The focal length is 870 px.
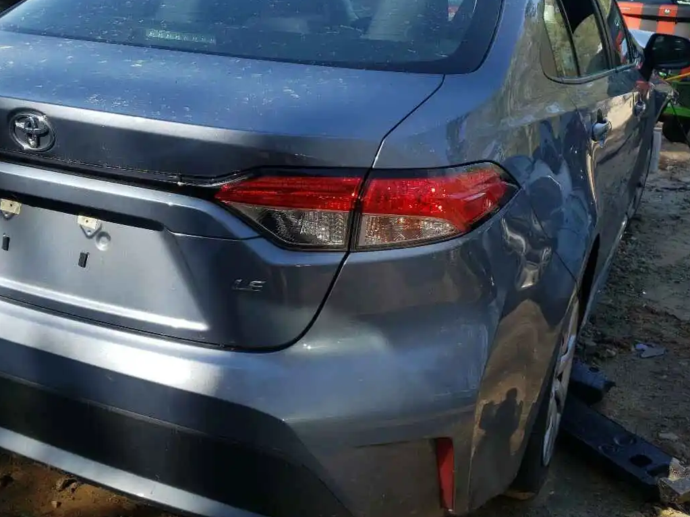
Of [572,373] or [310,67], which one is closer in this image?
[310,67]

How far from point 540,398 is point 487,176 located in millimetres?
641

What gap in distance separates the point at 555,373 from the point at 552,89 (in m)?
0.76

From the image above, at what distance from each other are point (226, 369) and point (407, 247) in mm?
421

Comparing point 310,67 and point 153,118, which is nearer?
point 153,118

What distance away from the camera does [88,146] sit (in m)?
1.68

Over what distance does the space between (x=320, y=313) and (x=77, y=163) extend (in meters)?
0.57

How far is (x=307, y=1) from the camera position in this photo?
234 cm

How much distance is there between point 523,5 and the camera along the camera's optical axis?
2.36 meters

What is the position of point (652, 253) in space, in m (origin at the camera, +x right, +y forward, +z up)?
(1.76, 5.19, 0.03)

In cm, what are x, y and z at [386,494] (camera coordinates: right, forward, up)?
(8, 178, -47)

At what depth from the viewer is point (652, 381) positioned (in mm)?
3580

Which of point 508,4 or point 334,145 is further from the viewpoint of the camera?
point 508,4

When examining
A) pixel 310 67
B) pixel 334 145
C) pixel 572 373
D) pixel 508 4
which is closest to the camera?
pixel 334 145

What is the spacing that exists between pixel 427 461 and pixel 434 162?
0.60 metres

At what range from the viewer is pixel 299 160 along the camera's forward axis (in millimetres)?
1614

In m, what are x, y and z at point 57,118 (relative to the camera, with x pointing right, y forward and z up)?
(-0.58, 1.70, 0.28)

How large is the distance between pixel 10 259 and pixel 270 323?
0.62 m

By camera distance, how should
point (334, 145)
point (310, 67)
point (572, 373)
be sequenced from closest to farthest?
point (334, 145) < point (310, 67) < point (572, 373)

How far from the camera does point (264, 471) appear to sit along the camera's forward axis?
5.59ft

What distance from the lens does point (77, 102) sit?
1.72 m

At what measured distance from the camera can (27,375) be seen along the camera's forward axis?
5.91 feet

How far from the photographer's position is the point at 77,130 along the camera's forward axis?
1.69 metres
